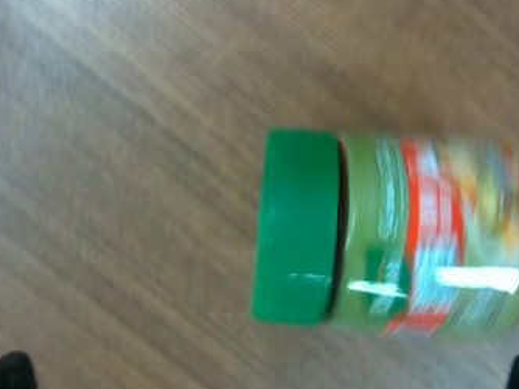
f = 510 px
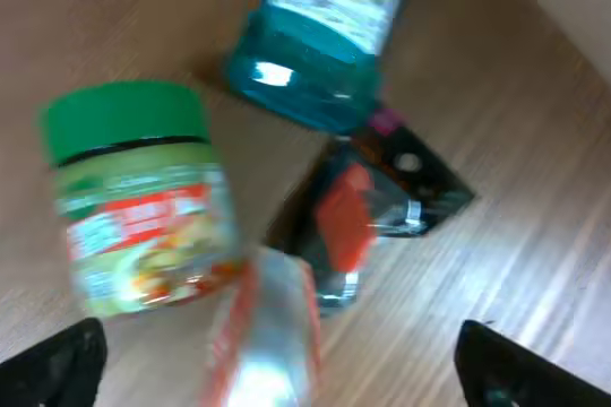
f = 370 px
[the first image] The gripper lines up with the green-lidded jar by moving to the right.
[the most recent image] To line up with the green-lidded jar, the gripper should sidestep left.
